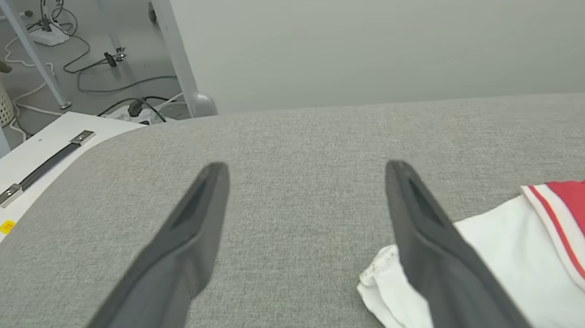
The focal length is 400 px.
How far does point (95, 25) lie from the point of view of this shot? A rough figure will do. Its depth is about 177 cm.
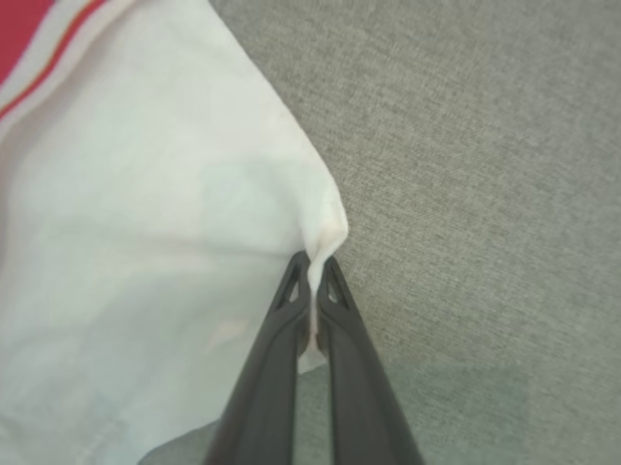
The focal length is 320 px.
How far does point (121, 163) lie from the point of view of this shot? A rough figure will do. Its depth is about 10 cm.
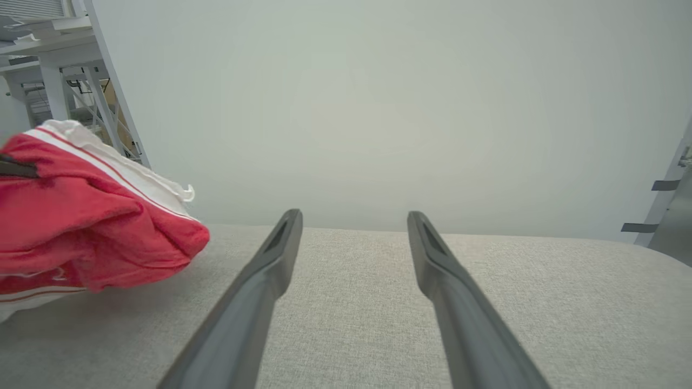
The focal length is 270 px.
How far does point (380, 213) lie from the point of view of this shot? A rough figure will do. Its depth is about 61 cm.
